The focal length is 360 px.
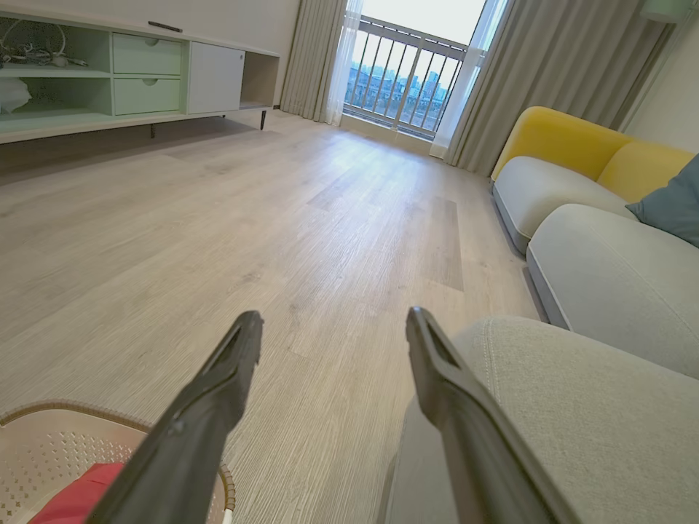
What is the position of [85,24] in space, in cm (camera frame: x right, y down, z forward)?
(-85.2, -77.0, 110.1)

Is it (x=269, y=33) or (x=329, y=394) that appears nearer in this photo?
(x=329, y=394)

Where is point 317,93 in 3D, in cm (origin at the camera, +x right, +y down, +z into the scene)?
(-29.9, -159.5, 342.3)

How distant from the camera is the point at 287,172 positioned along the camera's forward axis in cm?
191.8

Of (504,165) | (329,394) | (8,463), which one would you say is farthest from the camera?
(504,165)

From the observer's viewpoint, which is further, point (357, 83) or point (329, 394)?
point (357, 83)

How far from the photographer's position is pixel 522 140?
8.352 ft

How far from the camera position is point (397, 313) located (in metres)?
1.07

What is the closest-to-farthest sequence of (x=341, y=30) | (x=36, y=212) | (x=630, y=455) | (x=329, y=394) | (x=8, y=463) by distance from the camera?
(x=630, y=455), (x=8, y=463), (x=329, y=394), (x=36, y=212), (x=341, y=30)

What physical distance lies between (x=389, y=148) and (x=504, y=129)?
100.7 centimetres

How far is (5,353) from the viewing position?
24.05 inches

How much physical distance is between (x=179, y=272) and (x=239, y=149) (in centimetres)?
130.1

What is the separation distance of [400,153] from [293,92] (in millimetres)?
1212

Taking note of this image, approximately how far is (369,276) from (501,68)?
275.9 centimetres

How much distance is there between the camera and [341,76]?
3.34 meters

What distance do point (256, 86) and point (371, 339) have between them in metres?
2.07

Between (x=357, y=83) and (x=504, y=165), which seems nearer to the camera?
(x=504, y=165)

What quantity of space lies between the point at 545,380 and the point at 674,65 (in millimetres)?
3362

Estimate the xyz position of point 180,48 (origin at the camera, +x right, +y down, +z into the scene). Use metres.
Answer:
(-0.741, -0.938, 1.540)

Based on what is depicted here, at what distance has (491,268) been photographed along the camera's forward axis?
5.070ft

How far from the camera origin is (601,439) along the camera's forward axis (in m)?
0.32

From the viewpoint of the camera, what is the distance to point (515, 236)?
1779 mm

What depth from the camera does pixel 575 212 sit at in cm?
137.1
